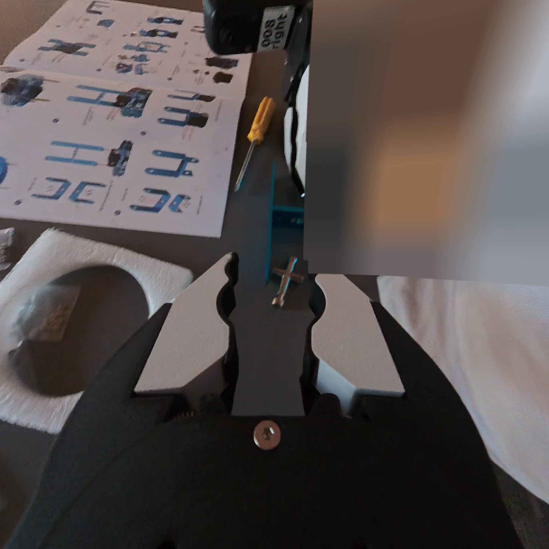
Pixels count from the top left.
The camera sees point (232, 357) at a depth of 7.4 cm.
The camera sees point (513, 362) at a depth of 16.9 cm.
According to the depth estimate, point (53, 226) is 19.8 cm from the camera.
